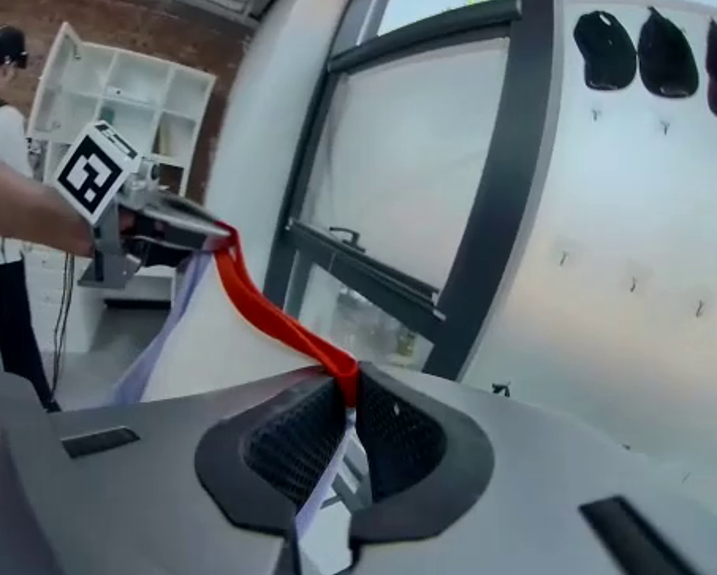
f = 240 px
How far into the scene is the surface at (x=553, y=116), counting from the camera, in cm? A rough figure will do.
32 centimeters

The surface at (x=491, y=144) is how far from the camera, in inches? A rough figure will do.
16 inches

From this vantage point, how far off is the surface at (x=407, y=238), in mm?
631 millimeters

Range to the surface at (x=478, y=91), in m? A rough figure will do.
0.44 meters

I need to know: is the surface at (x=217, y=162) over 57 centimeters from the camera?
Yes

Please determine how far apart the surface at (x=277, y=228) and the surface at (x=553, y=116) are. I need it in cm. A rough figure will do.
110 centimeters

